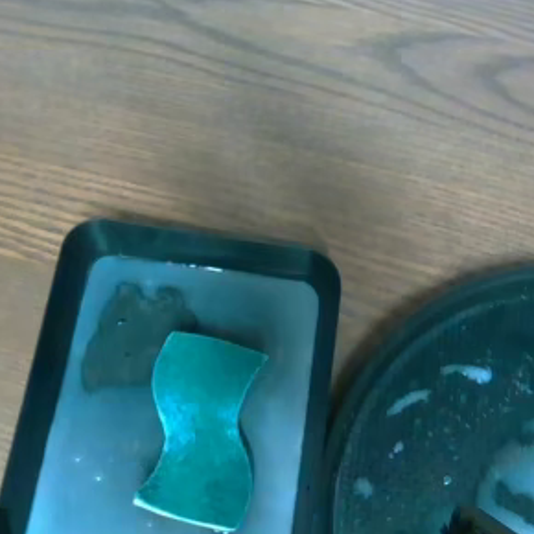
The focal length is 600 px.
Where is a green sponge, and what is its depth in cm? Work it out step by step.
Pixel: (197, 488)
Opposite edges: (189, 521), (215, 339)
Size in pixels = √((215 - 189)² + (521 - 339)²) = 184 px
Real size ≈ 11.3 cm
Depth = focal length × real size / size in pixels = 600 × 11.3 / 184 = 36.8 cm
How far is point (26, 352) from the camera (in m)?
0.419
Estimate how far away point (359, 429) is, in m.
0.397
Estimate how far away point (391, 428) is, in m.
0.399
